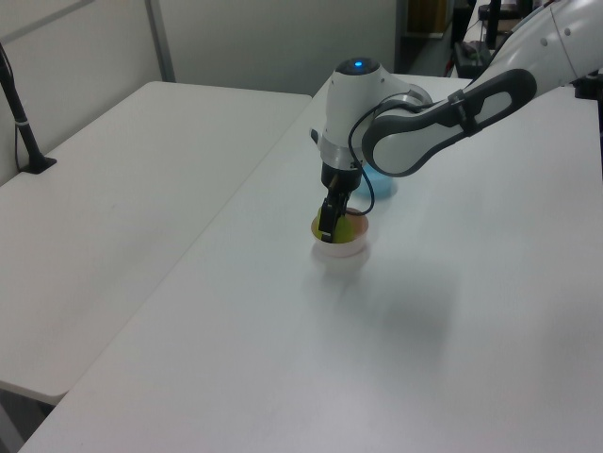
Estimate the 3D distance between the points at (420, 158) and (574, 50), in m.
0.246
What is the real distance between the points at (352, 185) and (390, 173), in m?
0.160
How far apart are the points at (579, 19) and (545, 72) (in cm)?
7.6
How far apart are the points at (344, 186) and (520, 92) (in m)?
0.347
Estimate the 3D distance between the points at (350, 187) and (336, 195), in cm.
2.9
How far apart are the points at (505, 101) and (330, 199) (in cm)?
36.6
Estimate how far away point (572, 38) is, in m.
0.765
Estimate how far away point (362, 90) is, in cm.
90.2
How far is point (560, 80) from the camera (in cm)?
80.3
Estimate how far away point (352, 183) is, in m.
1.032
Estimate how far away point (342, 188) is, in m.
1.032
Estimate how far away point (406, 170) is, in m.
0.873
